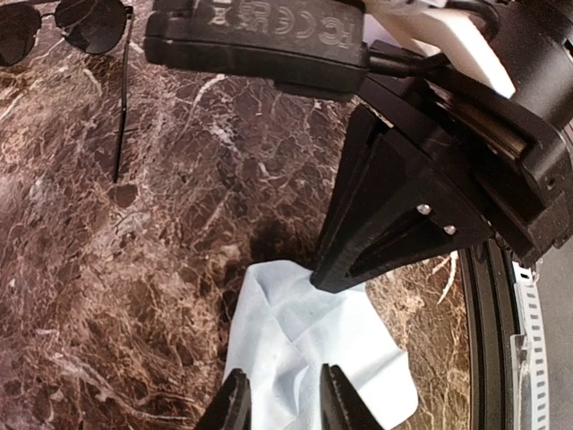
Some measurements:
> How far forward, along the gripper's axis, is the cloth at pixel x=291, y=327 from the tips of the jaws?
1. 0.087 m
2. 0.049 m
2
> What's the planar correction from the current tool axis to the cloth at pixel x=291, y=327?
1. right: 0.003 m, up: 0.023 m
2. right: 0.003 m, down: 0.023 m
2
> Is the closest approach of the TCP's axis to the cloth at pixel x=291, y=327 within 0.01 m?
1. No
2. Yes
1
